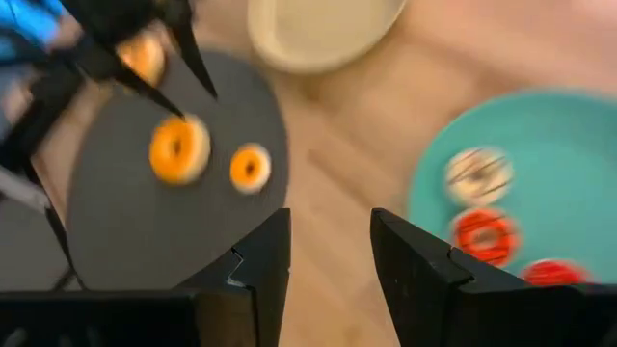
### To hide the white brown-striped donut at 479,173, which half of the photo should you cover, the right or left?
right

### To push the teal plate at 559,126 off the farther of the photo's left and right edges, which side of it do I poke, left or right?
right

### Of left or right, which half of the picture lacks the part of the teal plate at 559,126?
left

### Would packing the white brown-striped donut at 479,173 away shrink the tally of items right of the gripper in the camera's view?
yes

